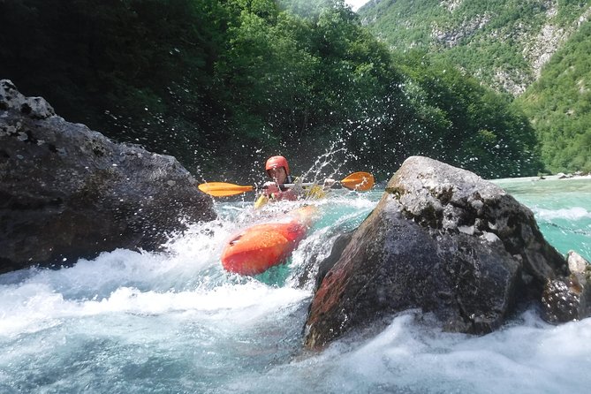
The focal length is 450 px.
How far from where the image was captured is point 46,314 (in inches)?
149

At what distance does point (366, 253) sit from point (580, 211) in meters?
6.55

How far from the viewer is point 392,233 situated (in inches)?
122

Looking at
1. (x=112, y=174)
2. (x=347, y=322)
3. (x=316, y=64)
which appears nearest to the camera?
(x=347, y=322)

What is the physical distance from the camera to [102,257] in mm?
5422

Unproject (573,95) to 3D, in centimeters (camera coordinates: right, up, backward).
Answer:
(4280, 1556, -6944)

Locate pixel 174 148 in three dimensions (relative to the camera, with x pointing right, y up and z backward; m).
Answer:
(-3.59, 1.43, -13.38)

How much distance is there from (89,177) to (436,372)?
4774 mm

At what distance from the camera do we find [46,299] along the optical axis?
165 inches

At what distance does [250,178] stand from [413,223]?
13.4 meters

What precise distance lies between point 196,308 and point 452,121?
112ft

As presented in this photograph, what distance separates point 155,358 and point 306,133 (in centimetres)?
1753

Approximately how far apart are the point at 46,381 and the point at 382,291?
204 centimetres

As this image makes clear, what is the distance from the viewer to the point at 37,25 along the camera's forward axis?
32.8 ft

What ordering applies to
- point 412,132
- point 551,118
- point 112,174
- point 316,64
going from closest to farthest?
point 112,174 < point 316,64 < point 412,132 < point 551,118

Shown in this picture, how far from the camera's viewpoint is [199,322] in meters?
3.57

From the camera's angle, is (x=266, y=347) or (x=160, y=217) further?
(x=160, y=217)

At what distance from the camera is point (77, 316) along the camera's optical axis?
12.2 ft

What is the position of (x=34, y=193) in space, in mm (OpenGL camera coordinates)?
(-3010, 46, -5215)

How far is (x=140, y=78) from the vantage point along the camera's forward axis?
13969 millimetres

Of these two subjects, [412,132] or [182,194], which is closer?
[182,194]

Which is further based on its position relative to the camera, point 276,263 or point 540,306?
point 276,263

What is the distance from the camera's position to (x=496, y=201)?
310 cm
